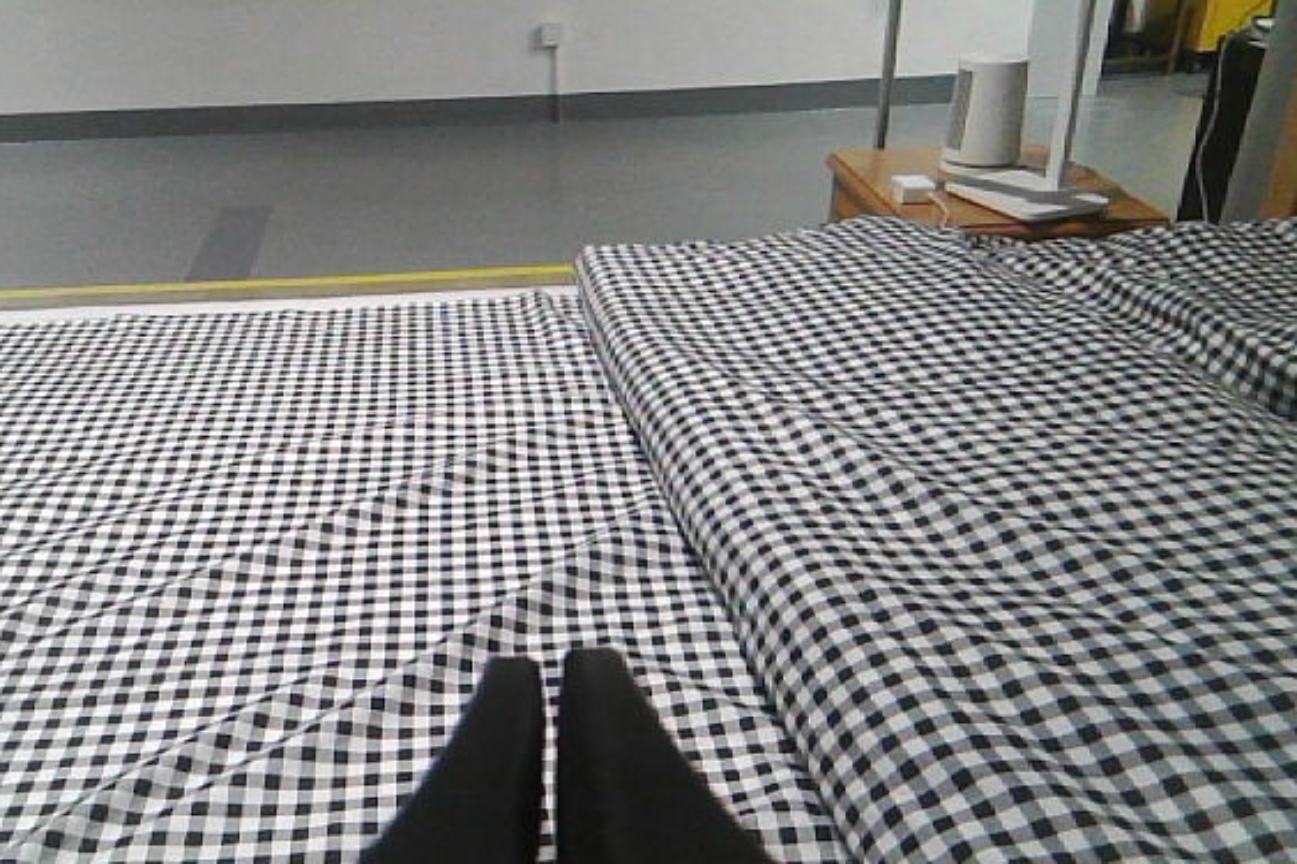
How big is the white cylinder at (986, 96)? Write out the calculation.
Actual span ≈ 17.9 cm
Opposite edges: (980, 167), (990, 55)
Span in the image = √((990 - 980)² + (167 - 55)²) = 112 px
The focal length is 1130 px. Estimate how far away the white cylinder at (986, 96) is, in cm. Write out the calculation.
Depth = focal length · actual span / span in the image = 1130 · 17.9 / 112 = 180.6 cm
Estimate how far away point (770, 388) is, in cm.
105.8
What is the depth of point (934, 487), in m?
0.859
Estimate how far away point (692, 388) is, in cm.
105.9
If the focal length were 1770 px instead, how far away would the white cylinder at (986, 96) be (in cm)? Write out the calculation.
Depth = focal length · actual span / span in the image = 1770 · 17.9 / 112 = 282.9 cm
